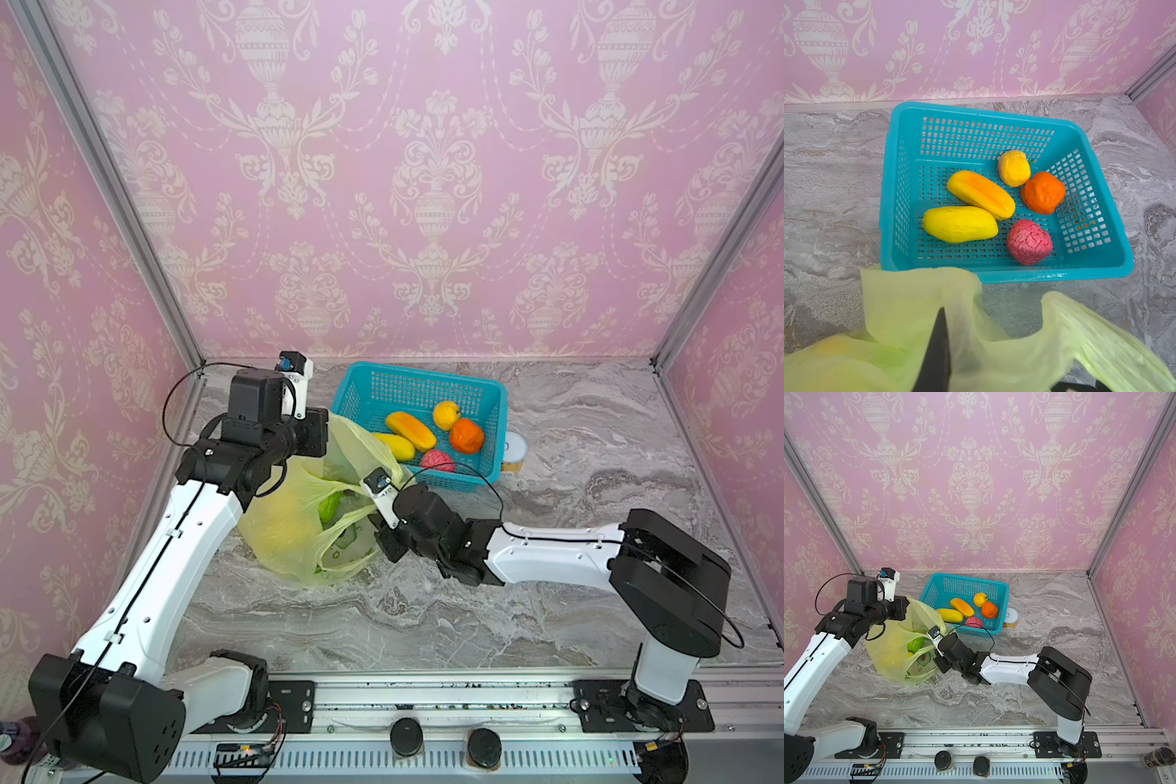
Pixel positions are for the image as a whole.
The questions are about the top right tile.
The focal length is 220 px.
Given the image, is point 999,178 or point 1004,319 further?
point 999,178

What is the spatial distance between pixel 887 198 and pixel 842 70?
298 millimetres

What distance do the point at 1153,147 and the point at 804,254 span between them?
853mm

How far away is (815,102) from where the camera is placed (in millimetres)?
419

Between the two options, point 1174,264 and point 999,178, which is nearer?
point 999,178

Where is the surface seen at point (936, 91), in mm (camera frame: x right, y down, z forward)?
(-104, -232, 509)

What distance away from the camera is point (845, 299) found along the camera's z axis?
0.294m

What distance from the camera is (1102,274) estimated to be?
1.052ft

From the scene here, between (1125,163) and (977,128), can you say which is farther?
(1125,163)

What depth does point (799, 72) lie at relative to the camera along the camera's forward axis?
0.362 meters

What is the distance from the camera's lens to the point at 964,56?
1.512ft

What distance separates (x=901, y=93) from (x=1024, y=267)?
42.7 cm

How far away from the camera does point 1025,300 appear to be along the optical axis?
383mm

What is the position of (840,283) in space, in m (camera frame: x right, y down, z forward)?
(-0.204, 0.120, 0.300)

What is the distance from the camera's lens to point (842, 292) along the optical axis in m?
0.296

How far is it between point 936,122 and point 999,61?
0.794 feet

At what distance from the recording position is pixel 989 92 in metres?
0.574
